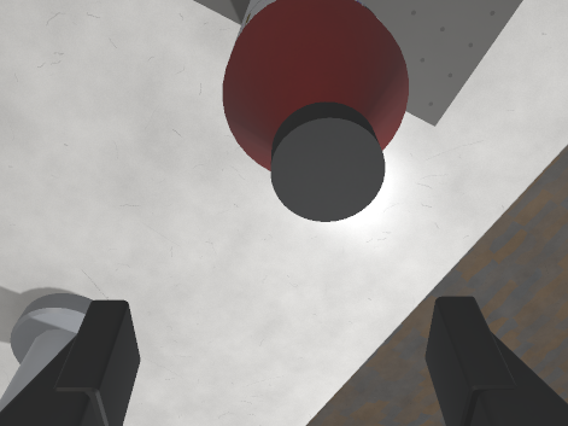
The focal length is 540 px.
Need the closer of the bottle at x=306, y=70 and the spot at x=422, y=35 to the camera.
The bottle at x=306, y=70.
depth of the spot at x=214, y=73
345 millimetres.
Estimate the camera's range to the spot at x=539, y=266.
1340 millimetres.
